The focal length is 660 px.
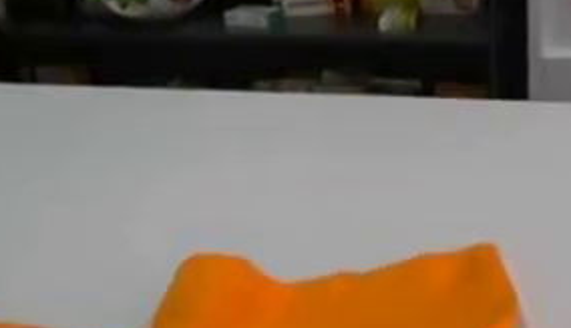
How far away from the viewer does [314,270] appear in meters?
0.290

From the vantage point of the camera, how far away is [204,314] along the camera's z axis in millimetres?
264

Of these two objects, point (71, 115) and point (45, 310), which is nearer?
point (45, 310)

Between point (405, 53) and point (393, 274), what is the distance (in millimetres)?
1573

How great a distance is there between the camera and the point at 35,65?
220.1 cm

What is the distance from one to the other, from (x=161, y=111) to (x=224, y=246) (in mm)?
181

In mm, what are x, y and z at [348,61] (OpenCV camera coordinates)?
(184, -285, 1872)

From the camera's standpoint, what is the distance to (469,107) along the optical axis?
397 mm

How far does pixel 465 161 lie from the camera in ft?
1.124

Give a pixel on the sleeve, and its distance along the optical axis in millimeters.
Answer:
(326,310), 263 millimeters

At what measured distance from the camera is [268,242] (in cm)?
31.7

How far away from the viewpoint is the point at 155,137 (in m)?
0.445

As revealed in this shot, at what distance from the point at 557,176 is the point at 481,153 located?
0.046 m

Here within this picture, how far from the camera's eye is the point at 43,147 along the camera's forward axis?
18.33 inches

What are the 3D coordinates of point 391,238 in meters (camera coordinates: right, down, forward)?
(0.049, 0.034, 0.298)

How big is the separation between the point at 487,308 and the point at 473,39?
1.289 metres

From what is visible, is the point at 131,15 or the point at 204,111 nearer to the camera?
the point at 204,111
